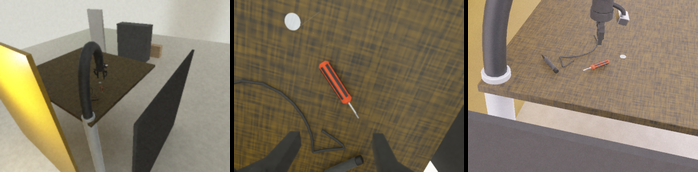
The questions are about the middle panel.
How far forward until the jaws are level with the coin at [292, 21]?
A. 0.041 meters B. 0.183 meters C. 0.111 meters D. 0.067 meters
C
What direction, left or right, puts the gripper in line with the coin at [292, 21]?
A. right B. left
B
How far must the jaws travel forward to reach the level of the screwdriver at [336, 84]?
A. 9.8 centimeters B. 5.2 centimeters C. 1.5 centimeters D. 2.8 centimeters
A
